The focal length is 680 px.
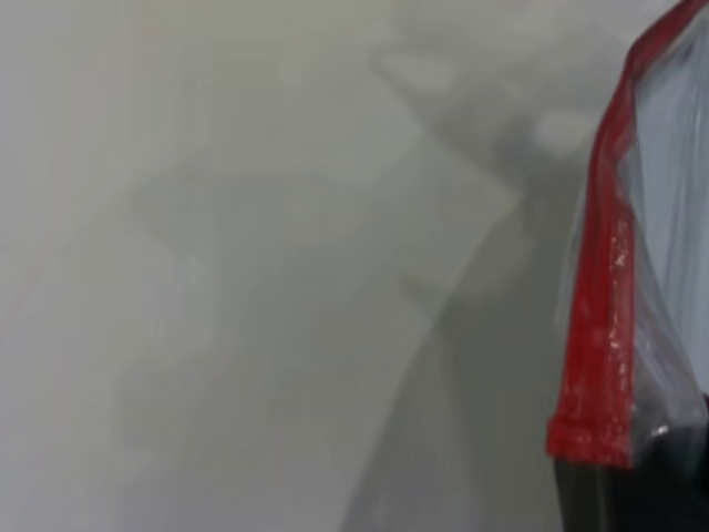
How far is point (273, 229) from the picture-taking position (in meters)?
0.277

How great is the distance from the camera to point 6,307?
24.9 cm

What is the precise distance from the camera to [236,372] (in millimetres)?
246
